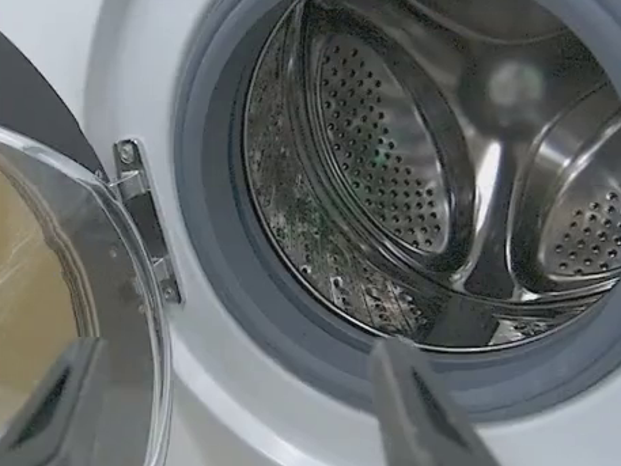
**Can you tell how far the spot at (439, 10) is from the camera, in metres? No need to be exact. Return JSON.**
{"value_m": 0.75}

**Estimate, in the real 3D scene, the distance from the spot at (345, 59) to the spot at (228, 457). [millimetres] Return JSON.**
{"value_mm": 490}

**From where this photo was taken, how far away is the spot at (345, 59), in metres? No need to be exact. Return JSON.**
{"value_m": 0.83}

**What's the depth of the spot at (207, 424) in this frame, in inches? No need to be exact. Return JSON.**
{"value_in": 22}

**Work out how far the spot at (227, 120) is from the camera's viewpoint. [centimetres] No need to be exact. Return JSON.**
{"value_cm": 50}

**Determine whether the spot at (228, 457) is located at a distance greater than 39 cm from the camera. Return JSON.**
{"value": true}

